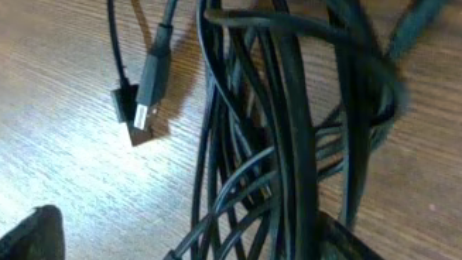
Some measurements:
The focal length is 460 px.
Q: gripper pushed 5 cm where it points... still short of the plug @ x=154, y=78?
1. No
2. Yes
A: 2
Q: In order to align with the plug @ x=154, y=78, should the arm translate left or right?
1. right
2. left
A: 2
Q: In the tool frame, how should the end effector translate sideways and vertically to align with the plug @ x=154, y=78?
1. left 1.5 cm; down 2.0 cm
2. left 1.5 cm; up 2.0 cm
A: 1
